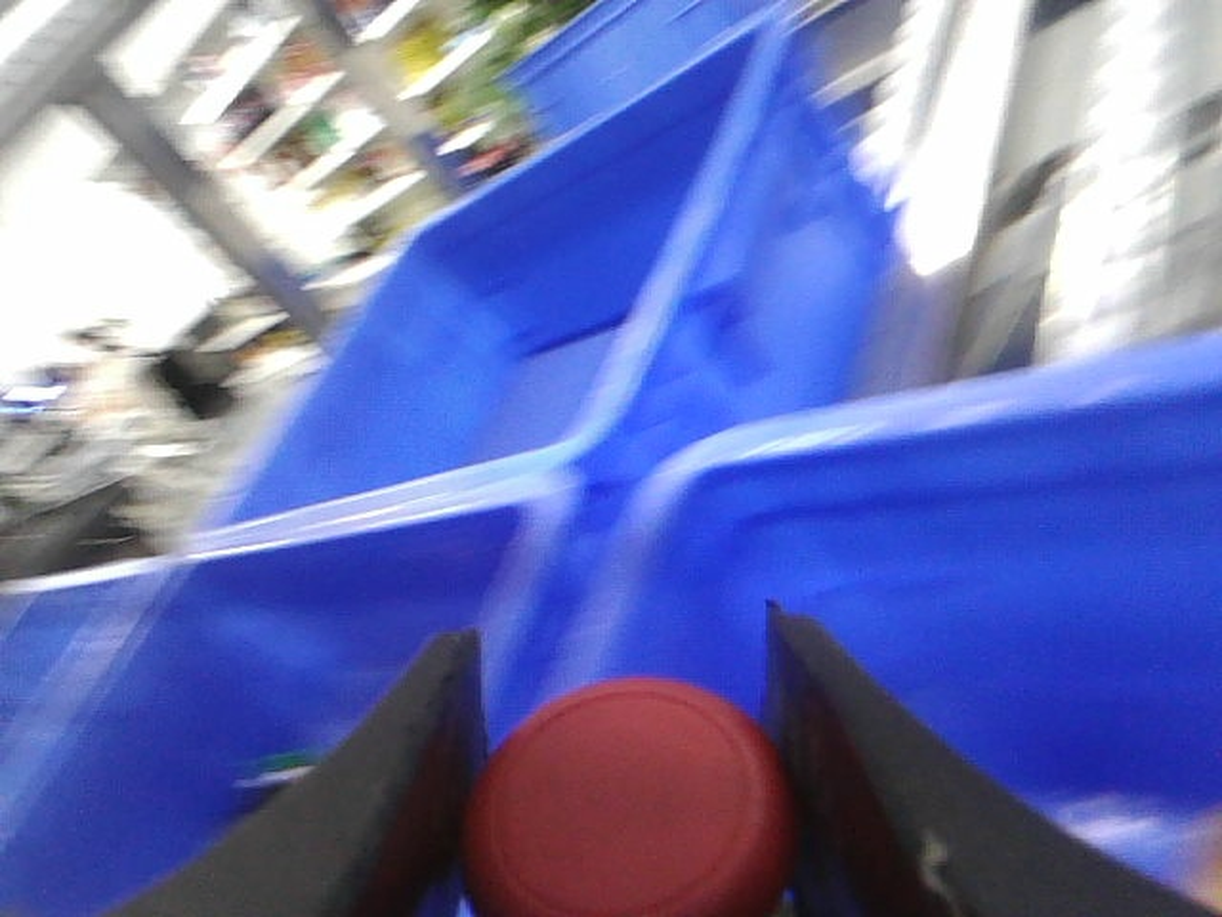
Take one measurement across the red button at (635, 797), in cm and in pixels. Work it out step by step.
Actual span: about 3.2 cm
Edge pixels: (472, 797), (789, 797)
Span in pixels = 789 - 472 = 317 px
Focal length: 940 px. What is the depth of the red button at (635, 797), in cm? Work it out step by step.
Distance = focal length * actual span / span in pixels = 940 * 3.2 / 317 = 9.5 cm
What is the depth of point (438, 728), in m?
0.09
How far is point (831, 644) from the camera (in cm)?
10.5
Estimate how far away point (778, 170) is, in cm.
49.7
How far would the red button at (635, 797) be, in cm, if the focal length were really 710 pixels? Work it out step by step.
Distance = focal length * actual span / span in pixels = 710 * 3.2 / 317 = 7.2 cm
